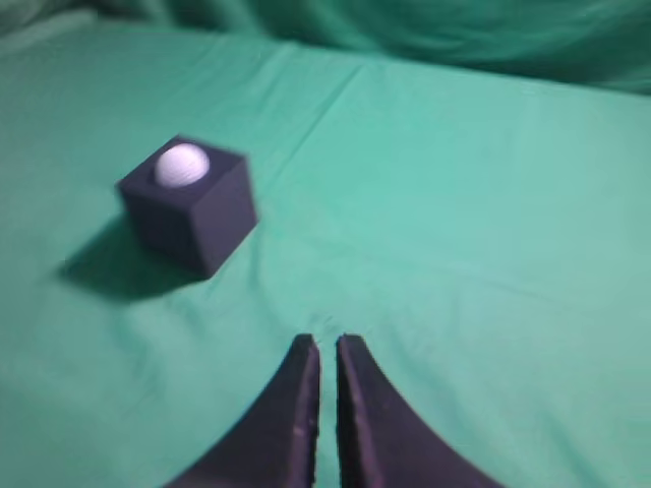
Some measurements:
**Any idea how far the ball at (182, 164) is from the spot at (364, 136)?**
23.9 cm

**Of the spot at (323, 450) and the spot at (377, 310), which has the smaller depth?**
The spot at (323, 450)

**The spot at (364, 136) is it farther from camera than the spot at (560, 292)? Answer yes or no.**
Yes

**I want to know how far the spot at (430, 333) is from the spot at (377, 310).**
4.6 cm

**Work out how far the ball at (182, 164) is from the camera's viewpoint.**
40.8 cm

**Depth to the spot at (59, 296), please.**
44.2 cm

